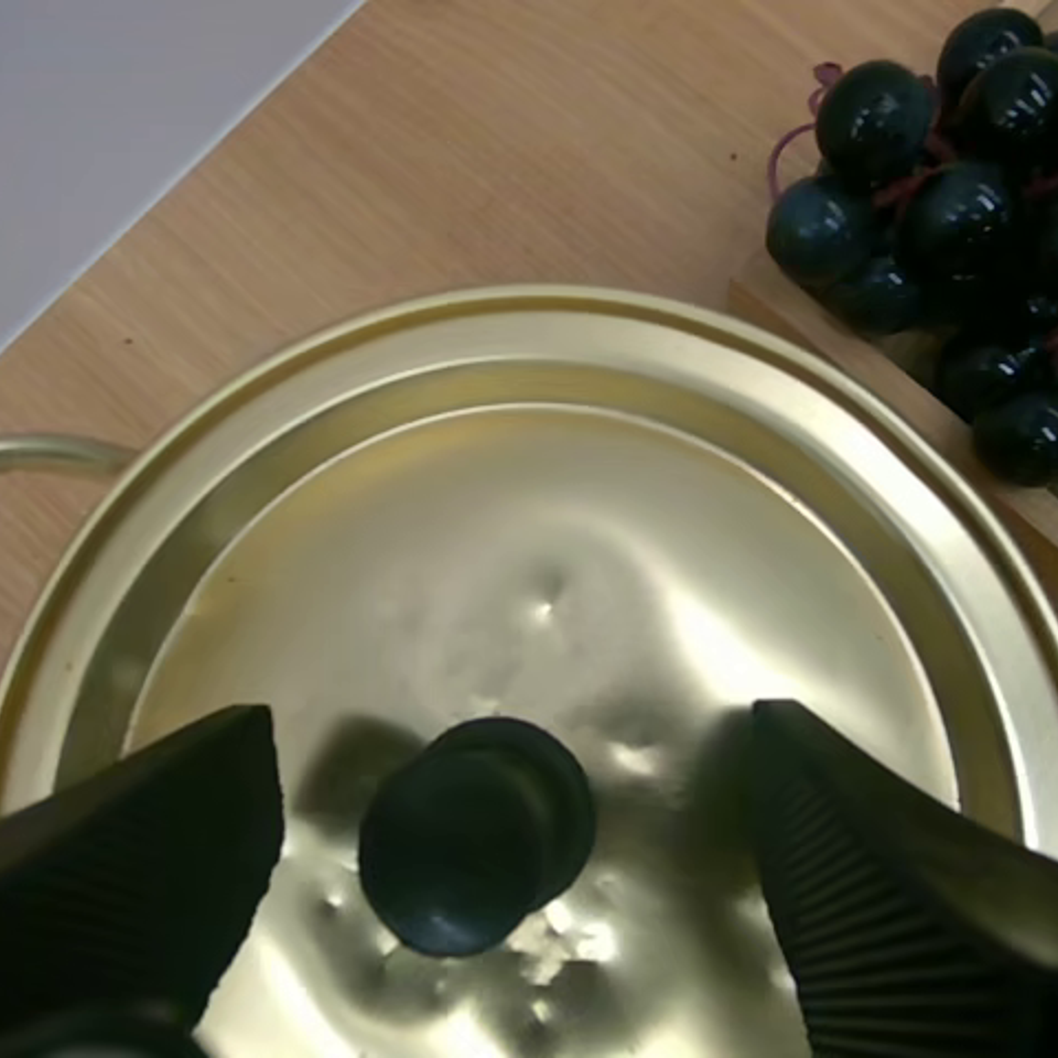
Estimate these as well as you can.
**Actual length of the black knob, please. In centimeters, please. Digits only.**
3

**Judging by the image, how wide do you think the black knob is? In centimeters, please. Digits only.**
2

